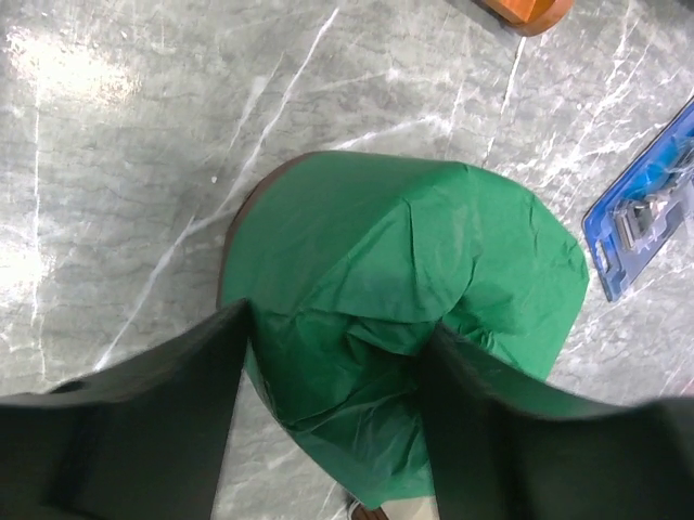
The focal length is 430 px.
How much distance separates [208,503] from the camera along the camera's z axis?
10.4 cm

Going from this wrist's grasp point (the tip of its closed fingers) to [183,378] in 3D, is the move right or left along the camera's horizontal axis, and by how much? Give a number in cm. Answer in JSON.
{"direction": "left", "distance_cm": 2.8}

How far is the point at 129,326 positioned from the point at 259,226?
83mm

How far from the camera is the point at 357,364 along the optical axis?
0.11 metres

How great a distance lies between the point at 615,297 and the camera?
14.56 inches

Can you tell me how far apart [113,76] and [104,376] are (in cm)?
13.3

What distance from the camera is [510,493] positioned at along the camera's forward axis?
61 millimetres

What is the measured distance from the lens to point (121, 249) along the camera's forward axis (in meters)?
0.18

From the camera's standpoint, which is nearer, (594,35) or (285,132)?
(285,132)

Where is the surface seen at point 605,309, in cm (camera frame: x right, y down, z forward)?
(23.0, 4.1, 37.2)

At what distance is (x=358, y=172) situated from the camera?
13.9 cm

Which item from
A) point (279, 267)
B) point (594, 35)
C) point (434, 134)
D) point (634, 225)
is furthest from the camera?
point (634, 225)

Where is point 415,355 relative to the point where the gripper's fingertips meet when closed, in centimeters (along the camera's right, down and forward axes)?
(2.6, 0.9, -2.7)

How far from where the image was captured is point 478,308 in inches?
5.14

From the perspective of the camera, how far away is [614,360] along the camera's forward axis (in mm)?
401

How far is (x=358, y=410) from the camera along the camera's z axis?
116 millimetres

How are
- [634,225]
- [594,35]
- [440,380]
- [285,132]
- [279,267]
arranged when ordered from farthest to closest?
1. [634,225]
2. [594,35]
3. [285,132]
4. [279,267]
5. [440,380]

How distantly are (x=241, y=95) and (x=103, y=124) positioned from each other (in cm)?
5.8

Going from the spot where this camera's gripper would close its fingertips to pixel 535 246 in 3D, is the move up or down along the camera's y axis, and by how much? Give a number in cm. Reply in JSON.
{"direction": "up", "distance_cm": 2.3}

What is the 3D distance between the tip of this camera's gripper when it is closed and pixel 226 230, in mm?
80

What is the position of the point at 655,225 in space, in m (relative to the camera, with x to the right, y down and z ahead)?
(0.257, -0.031, 0.348)

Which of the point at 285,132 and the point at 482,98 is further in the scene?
the point at 482,98

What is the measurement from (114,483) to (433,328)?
0.260 ft

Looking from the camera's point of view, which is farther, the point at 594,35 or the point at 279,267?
the point at 594,35

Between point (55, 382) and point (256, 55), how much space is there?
6.65 inches

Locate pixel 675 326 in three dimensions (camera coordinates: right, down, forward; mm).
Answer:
(349, 68, 444)

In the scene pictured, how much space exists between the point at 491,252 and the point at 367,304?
0.04m
